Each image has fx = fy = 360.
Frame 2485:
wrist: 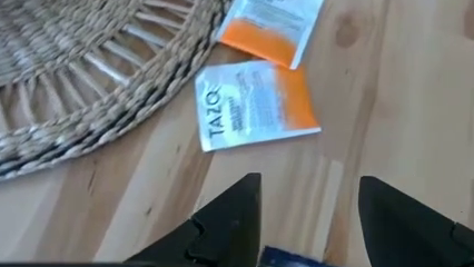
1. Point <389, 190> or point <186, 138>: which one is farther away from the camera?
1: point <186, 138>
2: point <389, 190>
1
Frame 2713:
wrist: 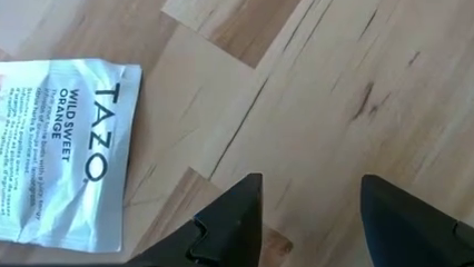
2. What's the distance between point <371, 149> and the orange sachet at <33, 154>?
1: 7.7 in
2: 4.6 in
2
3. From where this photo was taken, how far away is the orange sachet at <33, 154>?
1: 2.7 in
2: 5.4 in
2
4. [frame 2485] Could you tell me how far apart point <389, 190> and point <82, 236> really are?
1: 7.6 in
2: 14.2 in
1
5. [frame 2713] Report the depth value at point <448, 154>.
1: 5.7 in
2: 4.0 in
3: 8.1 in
2
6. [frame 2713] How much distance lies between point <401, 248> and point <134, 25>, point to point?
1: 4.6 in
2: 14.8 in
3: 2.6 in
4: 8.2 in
1
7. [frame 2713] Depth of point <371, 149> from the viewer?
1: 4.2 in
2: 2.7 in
1
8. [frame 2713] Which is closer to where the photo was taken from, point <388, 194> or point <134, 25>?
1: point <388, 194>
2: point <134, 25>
1
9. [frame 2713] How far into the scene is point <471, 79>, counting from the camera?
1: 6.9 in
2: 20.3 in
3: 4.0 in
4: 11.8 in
3
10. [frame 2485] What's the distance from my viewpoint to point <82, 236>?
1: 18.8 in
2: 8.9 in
2
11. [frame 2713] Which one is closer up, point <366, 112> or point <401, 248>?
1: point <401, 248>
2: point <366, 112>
1
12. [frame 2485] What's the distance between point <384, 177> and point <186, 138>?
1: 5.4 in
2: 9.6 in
1
